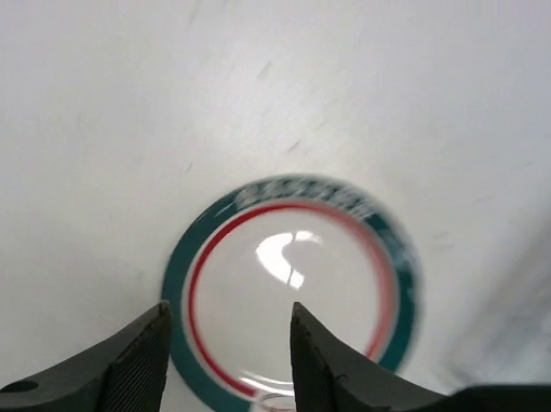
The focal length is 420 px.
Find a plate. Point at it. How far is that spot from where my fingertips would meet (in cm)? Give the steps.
Where the fingertips would meet: pixel (229, 312), depth ≈ 14.9 cm
Plate: pixel (304, 237), depth ≈ 32.7 cm
Forward = object depth - fingertip depth = 32.7 - 14.9 = 17.8 cm
Right of the fingertips ≈ 5.0 cm
Down from the fingertips ≈ -3.8 cm
Straight-line distance = √(forward² + right² + down²) = √(17.8² + 5.0² + (-3.8)²) = 18.9 cm
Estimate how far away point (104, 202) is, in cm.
31.6
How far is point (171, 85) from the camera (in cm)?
31.0
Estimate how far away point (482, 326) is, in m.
0.355
